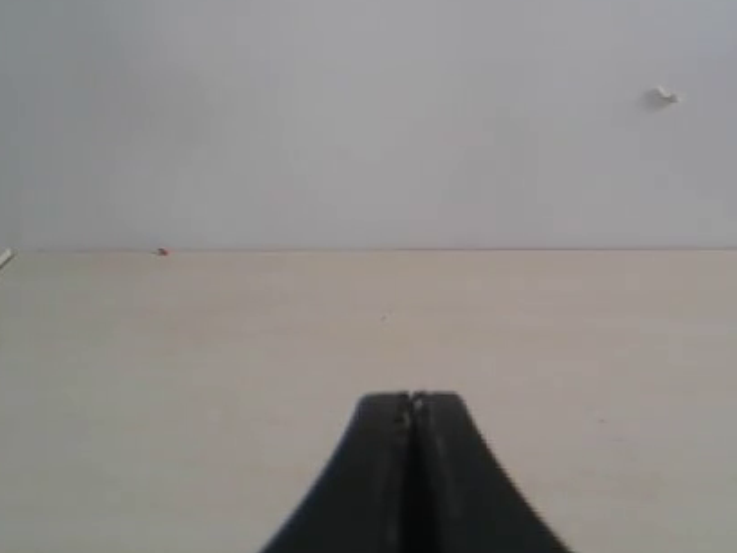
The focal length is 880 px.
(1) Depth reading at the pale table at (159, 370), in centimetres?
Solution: Approx. 58.0 centimetres.
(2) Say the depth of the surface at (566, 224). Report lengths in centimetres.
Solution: Approx. 69.1 centimetres.
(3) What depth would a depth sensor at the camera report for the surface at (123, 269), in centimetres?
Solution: Approx. 72.0 centimetres.
